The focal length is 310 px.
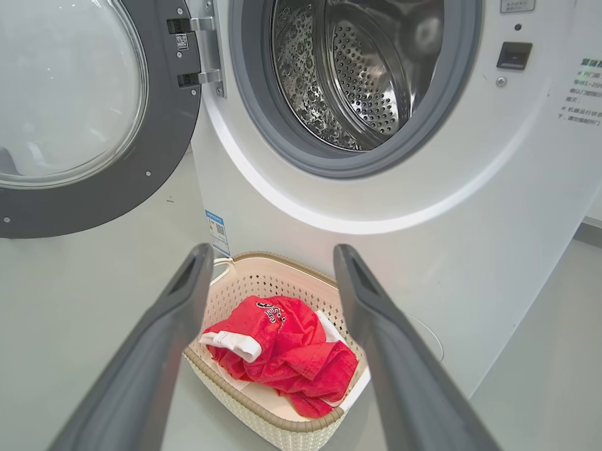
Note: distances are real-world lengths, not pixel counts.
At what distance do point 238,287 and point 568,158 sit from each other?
0.473 meters

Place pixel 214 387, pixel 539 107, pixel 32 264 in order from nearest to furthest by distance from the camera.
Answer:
pixel 539 107, pixel 214 387, pixel 32 264

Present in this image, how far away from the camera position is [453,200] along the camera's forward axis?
377 mm

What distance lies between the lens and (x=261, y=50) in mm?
465

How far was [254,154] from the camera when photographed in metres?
0.519

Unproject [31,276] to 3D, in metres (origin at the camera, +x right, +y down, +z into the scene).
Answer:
(-0.741, 0.137, 0.750)

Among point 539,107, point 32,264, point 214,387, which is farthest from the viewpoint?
point 32,264

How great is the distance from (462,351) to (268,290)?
321 mm

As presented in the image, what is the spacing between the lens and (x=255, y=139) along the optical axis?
506mm

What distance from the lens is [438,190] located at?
15.45 inches

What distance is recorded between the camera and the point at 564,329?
640 mm

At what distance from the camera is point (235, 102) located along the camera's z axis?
49.2cm

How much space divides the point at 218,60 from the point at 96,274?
0.637 metres

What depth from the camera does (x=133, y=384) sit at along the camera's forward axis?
5.9 cm

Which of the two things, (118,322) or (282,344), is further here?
(118,322)

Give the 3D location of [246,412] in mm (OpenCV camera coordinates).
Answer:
(-70, 246, 382)

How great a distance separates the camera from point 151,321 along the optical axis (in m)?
0.075

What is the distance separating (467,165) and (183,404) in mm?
532

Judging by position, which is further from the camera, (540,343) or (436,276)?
(540,343)

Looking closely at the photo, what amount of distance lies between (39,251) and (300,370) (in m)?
0.920

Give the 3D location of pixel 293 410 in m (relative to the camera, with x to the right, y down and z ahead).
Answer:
(-0.010, 0.281, 0.449)

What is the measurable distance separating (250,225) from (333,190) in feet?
0.655

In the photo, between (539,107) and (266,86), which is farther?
(266,86)
